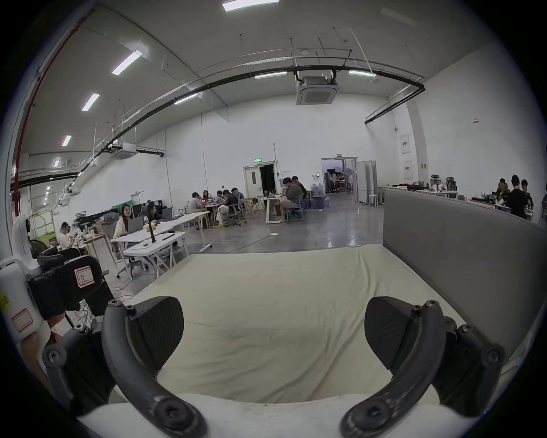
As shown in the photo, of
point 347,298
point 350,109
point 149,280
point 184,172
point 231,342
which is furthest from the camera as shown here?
point 184,172

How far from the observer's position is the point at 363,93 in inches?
204.68

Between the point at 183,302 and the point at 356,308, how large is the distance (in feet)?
3.226

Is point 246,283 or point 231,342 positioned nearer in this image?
point 231,342

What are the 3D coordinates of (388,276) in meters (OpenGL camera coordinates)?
(0.729, -0.364, -0.824)

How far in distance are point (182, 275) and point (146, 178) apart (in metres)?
10.027

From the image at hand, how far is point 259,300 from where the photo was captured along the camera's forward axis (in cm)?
84.1

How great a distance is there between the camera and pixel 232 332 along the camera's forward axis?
614 millimetres

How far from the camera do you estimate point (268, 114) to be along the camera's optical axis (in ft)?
20.503

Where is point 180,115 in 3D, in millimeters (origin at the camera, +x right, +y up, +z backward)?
(-4567, 5049, -6019)

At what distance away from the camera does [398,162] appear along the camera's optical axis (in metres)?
5.799

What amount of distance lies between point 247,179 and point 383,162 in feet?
20.830

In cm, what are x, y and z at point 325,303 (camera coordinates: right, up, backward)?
(26.9, -43.6, -74.1)

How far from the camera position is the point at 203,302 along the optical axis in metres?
0.832

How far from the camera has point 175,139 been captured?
6.976m

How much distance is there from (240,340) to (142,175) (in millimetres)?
11206

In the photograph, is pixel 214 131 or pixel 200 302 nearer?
pixel 200 302

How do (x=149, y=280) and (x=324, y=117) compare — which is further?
(x=324, y=117)

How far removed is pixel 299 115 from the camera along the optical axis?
6.102 metres

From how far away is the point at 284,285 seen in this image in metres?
0.959

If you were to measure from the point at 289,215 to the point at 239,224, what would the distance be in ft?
5.232

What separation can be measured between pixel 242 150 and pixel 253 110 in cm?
198.7

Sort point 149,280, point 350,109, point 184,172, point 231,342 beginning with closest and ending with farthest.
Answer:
point 231,342 → point 149,280 → point 350,109 → point 184,172
